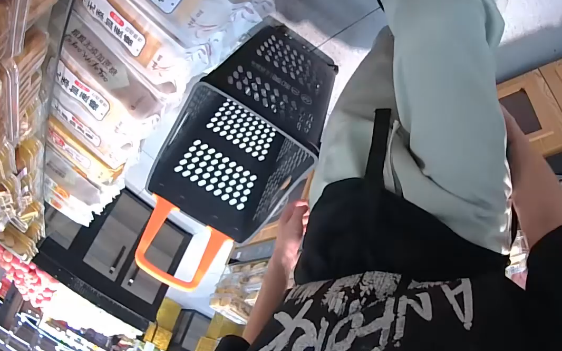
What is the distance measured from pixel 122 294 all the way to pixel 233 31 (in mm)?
2181

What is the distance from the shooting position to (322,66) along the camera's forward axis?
1.072 m

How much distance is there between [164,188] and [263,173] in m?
0.374

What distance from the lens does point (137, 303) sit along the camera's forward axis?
205.6cm

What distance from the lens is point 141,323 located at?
2.026 meters

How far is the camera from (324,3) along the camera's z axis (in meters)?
0.982

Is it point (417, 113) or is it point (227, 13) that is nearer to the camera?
point (417, 113)

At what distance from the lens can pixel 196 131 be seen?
1109 mm

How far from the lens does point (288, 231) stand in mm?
559

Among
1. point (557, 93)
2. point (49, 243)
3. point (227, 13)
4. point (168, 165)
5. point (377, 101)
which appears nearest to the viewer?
point (227, 13)

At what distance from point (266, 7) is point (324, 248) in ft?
1.247

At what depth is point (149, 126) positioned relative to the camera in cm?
52.9

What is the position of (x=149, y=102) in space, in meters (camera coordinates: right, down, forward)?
(-0.233, -0.132, 0.532)

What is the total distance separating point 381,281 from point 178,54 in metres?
0.417

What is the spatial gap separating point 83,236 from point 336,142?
2.083 metres

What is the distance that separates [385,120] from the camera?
449 millimetres

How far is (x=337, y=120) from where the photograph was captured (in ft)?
1.671

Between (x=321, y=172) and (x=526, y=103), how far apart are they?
708mm

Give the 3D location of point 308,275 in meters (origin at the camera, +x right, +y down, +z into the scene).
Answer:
(0.037, 0.136, 0.426)

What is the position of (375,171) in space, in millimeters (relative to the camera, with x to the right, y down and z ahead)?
(125, -7, 418)

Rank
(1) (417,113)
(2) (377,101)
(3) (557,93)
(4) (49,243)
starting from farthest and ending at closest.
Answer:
(4) (49,243) → (3) (557,93) → (2) (377,101) → (1) (417,113)

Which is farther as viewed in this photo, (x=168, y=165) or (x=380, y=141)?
(x=168, y=165)

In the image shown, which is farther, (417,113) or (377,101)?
(377,101)
